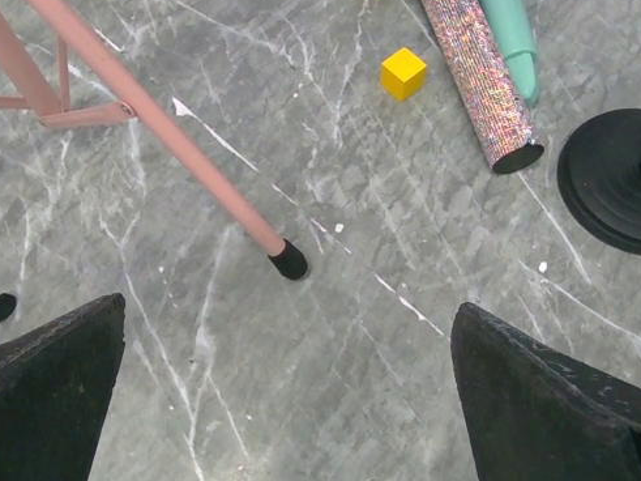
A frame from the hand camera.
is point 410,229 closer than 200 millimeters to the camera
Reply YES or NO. NO
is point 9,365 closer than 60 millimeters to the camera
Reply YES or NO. NO
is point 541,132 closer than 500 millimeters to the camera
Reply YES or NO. YES
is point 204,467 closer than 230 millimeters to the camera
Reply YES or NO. NO
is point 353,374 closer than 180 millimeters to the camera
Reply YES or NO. NO
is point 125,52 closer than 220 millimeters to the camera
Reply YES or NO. NO
